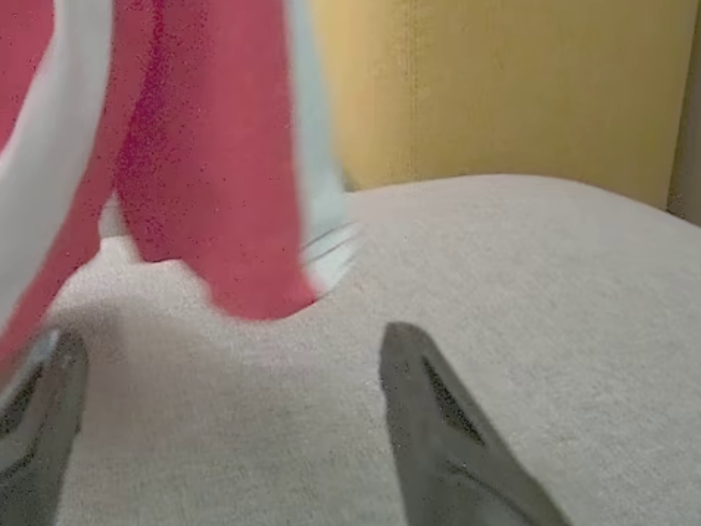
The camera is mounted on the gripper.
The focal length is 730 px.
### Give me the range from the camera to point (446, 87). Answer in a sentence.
Point (446, 87) lies at roughly 27.1 inches from the camera.

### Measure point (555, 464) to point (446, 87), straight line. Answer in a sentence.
The segment joining point (555, 464) and point (446, 87) has a length of 18.7 inches.

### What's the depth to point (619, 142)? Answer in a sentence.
From where the picture was taken, point (619, 142) is about 30.0 inches away.

